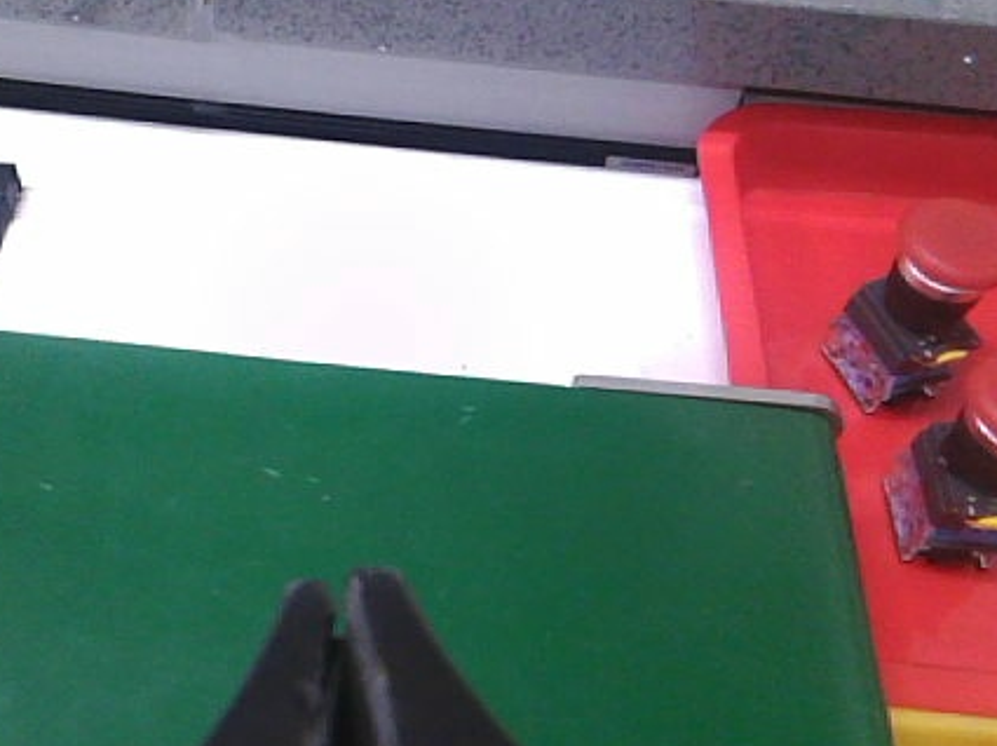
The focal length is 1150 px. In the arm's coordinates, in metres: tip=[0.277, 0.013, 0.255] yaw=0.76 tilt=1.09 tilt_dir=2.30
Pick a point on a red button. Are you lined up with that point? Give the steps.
Red button: pixel (962, 245)
Spot straight below the gripper: below the image
Error right in the image ≈ 0.207 m
Error up in the image ≈ 0.222 m
Image right, in the arm's axes = (cos(yaw), sin(yaw)) = (cos(0.76), sin(0.76)) = (0.725, 0.689)
Image up, in the arm's axes = (-sin(yaw), cos(yaw)) = (-0.689, 0.725)
Move = error right · image right + error up · image up = 0.207 · (0.725, 0.689) + 0.222 · (-0.689, 0.725) = (-0.003, 0.304) m
New position = tip + move = (0.277, 0.013) + (-0.003, 0.304) = (0.274, 0.317) m
Length of the move = √((-0.003)² + 0.304²) = 0.304 m
Lined up (within 0.02 m)? 0.304 ≥ 0.02, so no
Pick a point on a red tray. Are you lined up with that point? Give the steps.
Red tray: pixel (812, 186)
Spot straight below the gripper: below the image
Error right in the image ≈ 0.208 m
Error up in the image ≈ 0.323 m
Image right, in the arm's axes = (cos(yaw), sin(yaw)) = (cos(0.76), sin(0.76)) = (0.725, 0.689)
Image up, in the arm's axes = (-sin(yaw), cos(yaw)) = (-0.689, 0.725)
Move = error right · image right + error up · image up = 0.208 · (0.725, 0.689) + 0.323 · (-0.689, 0.725) = (-0.072, 0.377) m
New position = tip + move = (0.277, 0.013) + (-0.072, 0.377) = (0.205, 0.390) m
Length of the move = √((-0.072)² + 0.377²) = 0.384 m
Lined up (within 0.02 m)? 0.384 ≥ 0.02, so no
